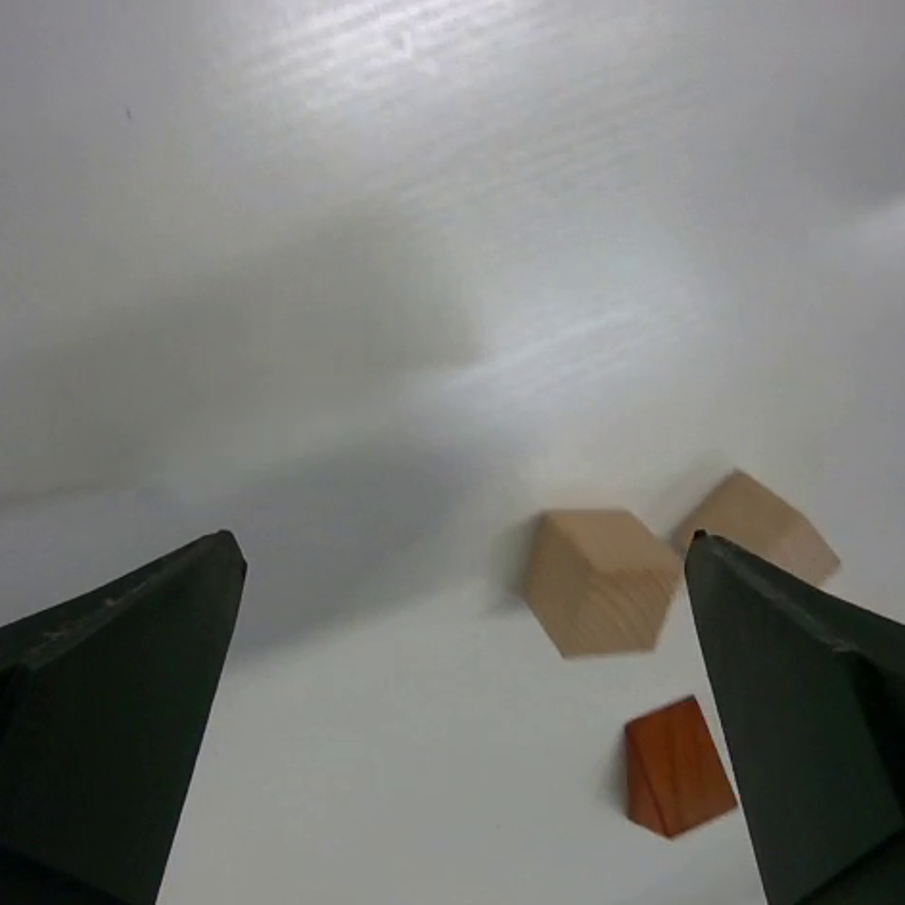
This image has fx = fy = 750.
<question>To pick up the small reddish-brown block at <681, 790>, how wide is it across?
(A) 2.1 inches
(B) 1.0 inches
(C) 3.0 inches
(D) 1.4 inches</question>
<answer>(D)</answer>
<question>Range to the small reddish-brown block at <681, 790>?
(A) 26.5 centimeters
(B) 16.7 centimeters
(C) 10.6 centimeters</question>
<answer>(A)</answer>
